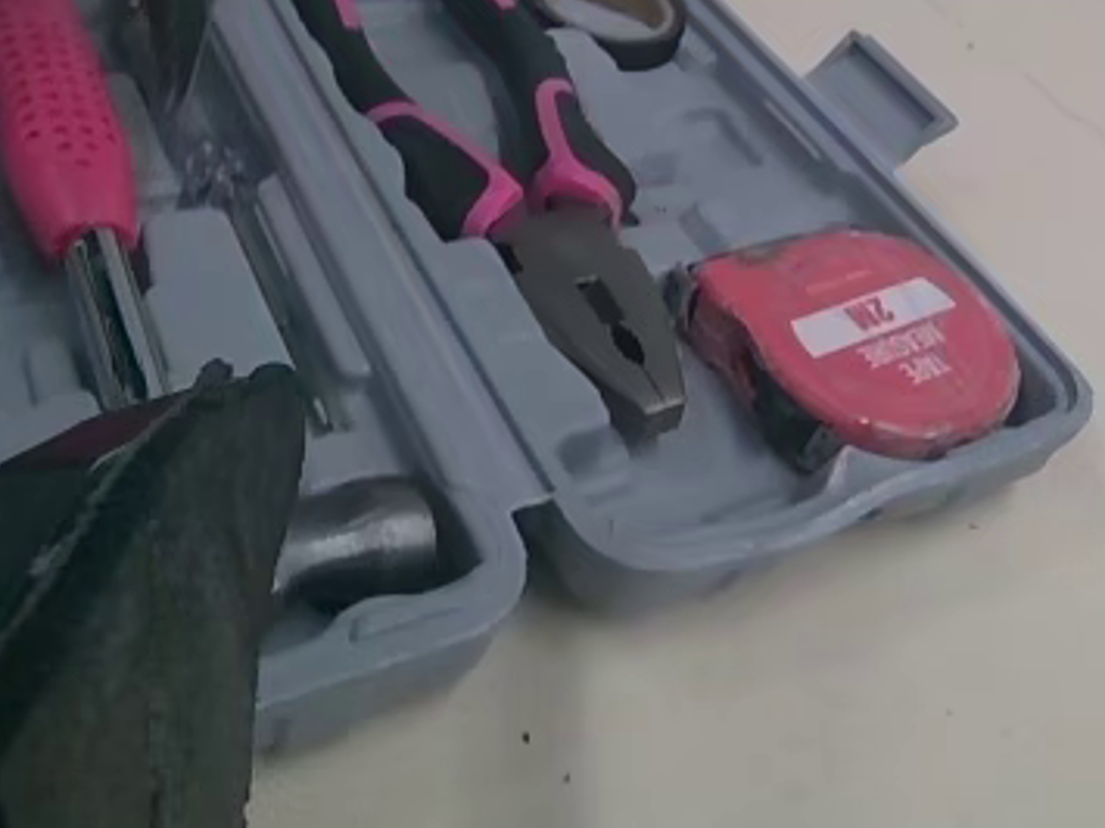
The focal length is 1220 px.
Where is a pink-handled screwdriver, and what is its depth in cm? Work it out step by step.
Pixel: (63, 144)
Edge pixels: (5, 161), (120, 131)
Apparent size = √((120 − 5)² + (161 − 131)²) = 119 px
Actual size ≈ 2.0 cm
Depth = focal length × actual size ÷ apparent size = 1220 × 2.0 ÷ 119 = 20.5 cm
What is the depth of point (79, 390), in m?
0.19
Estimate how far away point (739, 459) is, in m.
0.22
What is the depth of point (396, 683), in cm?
16.8
